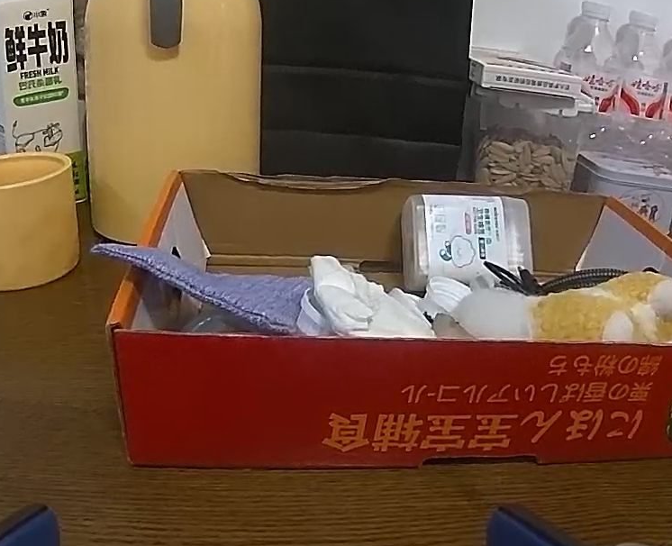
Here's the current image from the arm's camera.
> What's the distance from my viewpoint to pixel (520, 14) in inches? Round it. Format: JSON
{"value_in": 27}
> Give the depth of pixel (481, 14) relative to the camera. (in inches) Round it. Format: JSON
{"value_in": 27}
> Give me the depth of pixel (114, 286). (in inches) Round it. Format: JSON
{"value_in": 18}
